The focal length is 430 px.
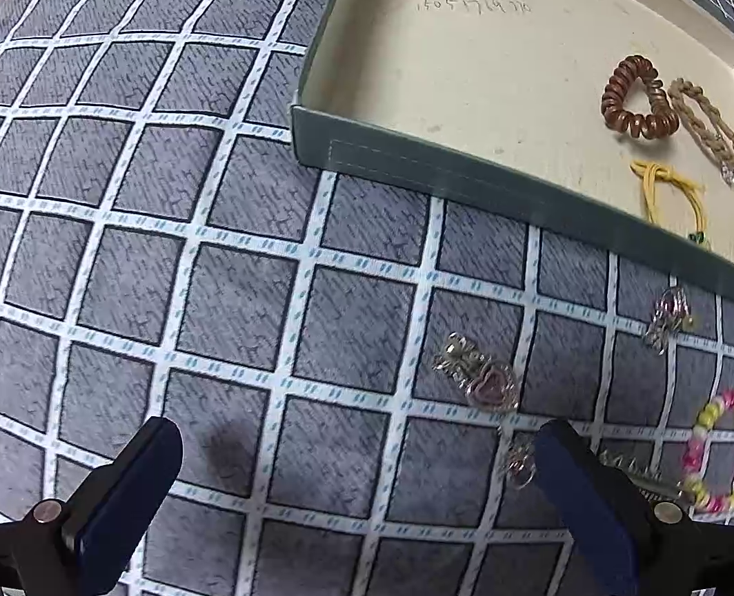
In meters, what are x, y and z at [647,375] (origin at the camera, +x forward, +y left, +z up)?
(0.150, -0.118, -0.032)

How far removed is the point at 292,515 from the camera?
0.125 meters

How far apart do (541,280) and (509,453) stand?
0.065 meters

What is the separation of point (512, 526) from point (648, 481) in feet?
0.226

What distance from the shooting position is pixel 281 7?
157 mm

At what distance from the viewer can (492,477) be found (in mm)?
135

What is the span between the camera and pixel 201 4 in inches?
6.06

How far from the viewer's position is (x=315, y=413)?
13.2 cm

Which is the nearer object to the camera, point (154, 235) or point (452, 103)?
point (154, 235)

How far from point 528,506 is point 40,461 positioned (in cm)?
18.2

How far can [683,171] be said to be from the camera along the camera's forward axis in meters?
0.169

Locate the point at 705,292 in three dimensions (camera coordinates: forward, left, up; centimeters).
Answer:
(16.2, -16.8, 0.3)

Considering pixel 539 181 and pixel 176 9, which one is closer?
pixel 539 181

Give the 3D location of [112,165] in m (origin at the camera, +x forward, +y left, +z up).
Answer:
(0.137, 0.097, 0.051)

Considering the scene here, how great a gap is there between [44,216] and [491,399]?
18.2 cm

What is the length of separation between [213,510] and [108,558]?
64 millimetres

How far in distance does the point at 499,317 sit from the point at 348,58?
0.379ft

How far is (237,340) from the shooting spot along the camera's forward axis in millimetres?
133

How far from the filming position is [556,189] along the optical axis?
12.0cm

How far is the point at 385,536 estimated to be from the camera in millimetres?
128
